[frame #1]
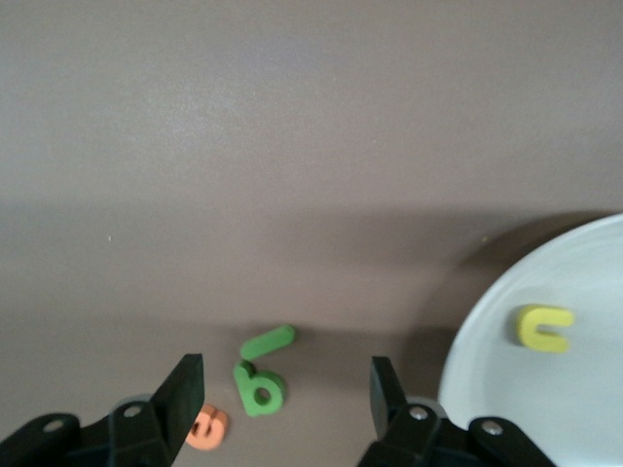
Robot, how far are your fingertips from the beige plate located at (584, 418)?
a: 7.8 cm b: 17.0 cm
b
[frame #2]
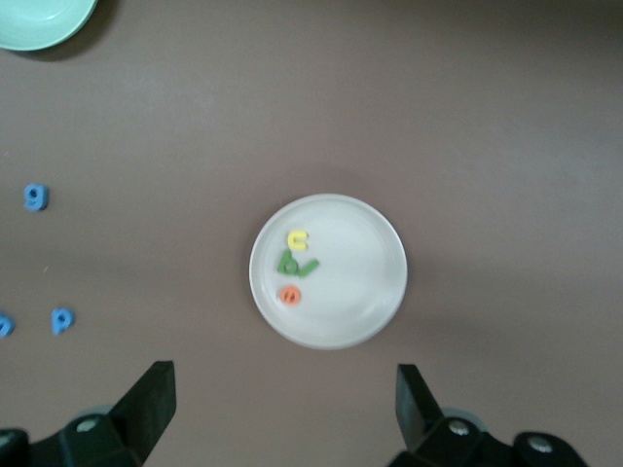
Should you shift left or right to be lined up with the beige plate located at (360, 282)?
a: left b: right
b
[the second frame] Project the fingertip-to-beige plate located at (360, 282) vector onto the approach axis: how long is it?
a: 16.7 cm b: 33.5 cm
b
